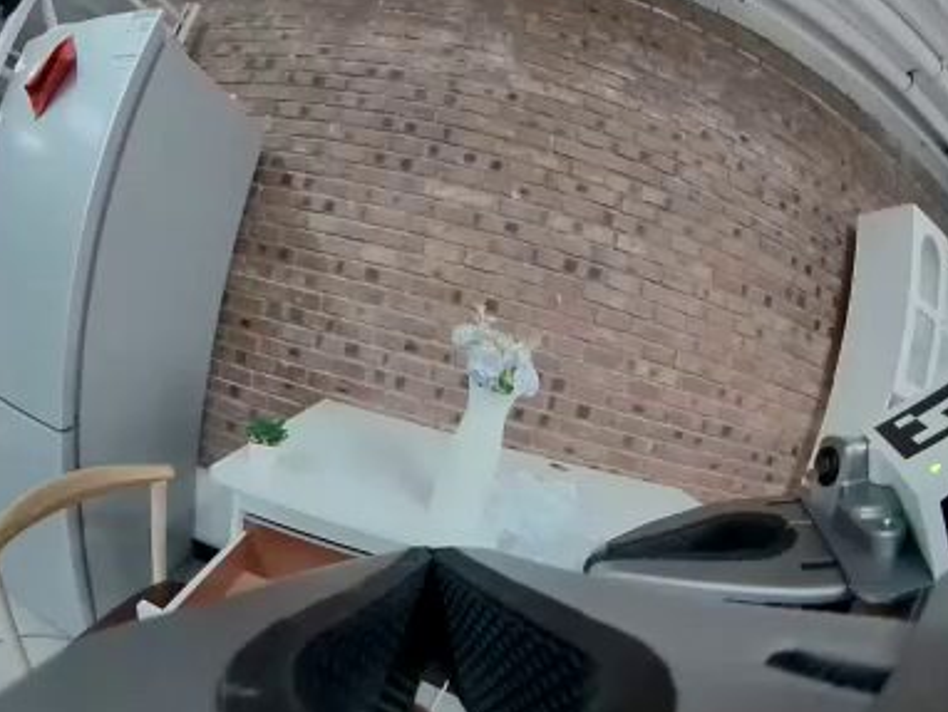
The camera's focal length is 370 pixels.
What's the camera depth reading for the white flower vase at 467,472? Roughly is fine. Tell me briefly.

Close to 23 inches.

